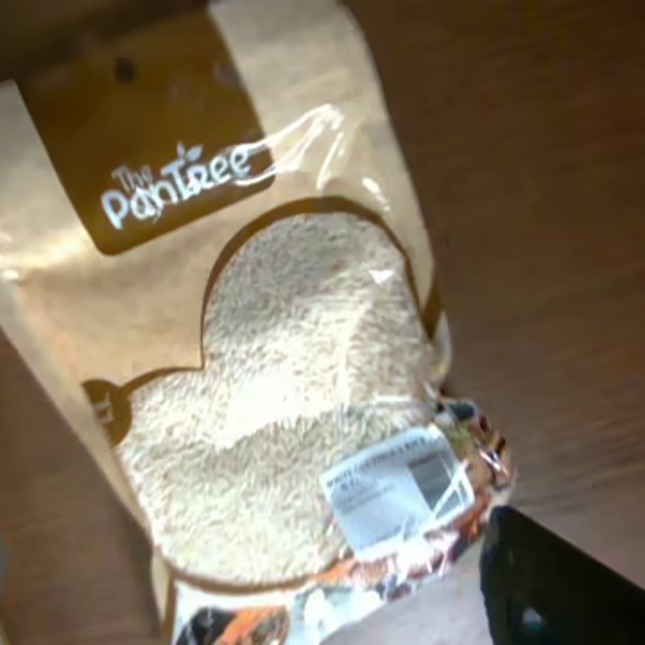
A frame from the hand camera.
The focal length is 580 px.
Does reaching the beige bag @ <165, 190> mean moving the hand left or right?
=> Left.
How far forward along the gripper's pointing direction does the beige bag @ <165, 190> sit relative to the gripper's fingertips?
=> About 13.2 cm.
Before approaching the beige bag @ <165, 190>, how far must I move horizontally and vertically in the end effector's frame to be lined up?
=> Left: 2.8 cm, then up: 2.8 cm.
